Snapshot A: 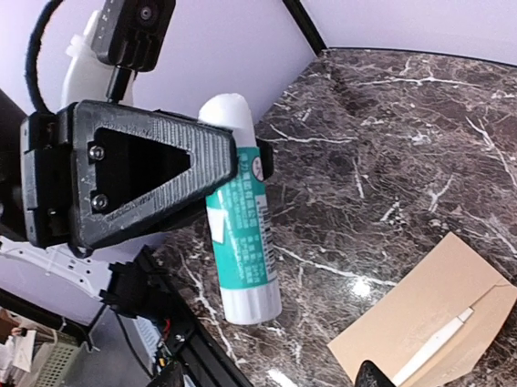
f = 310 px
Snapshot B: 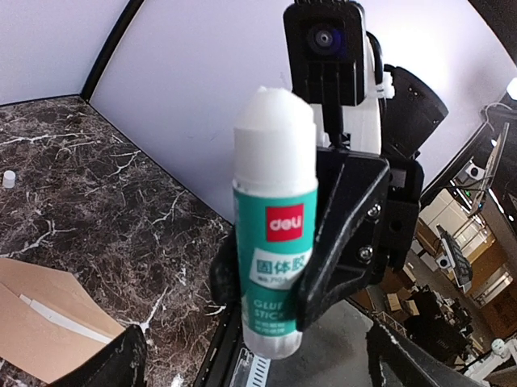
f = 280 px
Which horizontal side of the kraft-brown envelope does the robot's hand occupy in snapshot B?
right
